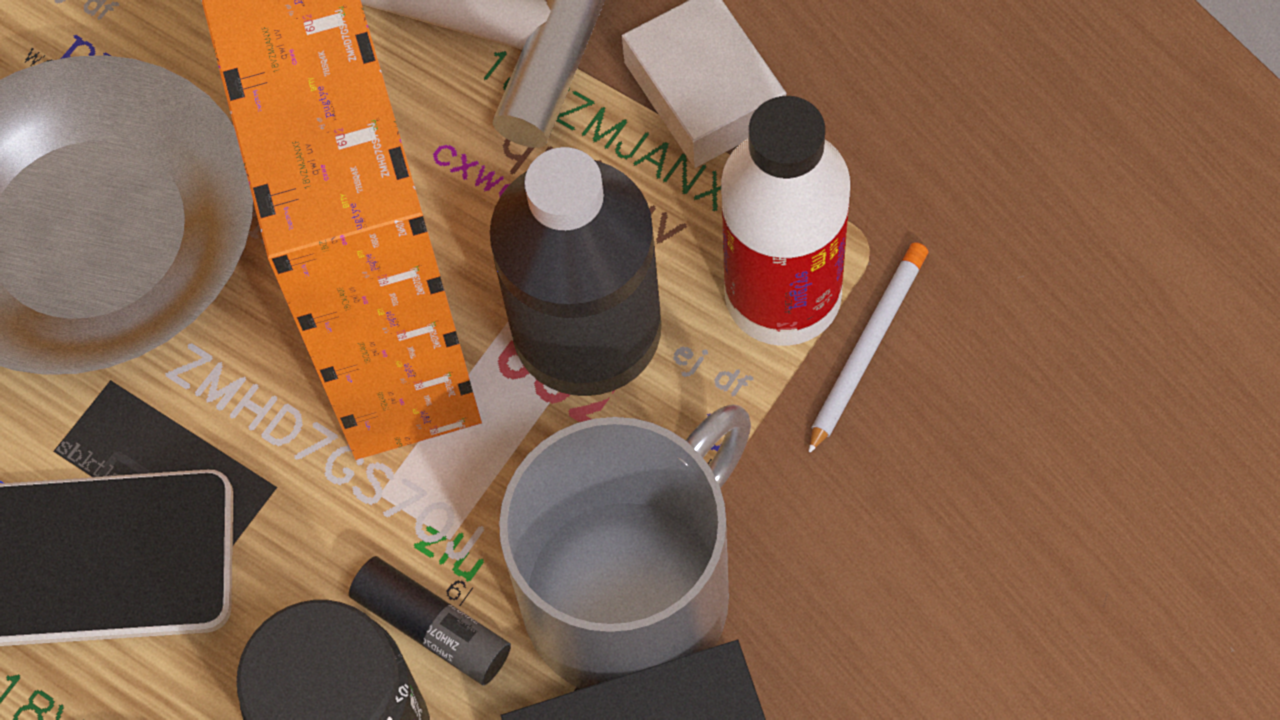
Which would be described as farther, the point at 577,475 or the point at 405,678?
the point at 577,475

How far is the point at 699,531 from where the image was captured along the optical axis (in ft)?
3.32

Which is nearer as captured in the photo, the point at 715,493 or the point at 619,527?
the point at 715,493

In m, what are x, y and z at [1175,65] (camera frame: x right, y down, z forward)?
(0.248, -0.137, 1.104)

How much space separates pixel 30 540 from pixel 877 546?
0.36m

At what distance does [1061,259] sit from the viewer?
1068 millimetres

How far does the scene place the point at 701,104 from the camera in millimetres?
1074

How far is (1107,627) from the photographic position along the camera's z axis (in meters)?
1.00

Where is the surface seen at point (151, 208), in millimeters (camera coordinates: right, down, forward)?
(-224, -69, 1091)

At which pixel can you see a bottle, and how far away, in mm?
(577, 273), 953 mm

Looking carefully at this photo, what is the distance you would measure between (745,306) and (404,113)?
197mm

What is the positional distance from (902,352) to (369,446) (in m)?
0.24

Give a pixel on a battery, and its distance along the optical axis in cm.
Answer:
(429, 620), 98.9 cm

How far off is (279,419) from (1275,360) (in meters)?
0.44

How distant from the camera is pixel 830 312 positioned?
3.429 feet

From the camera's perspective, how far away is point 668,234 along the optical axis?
3.538 ft

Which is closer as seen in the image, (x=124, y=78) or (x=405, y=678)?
(x=405, y=678)

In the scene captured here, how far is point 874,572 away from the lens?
1.01 metres

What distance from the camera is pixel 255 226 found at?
1.09 meters
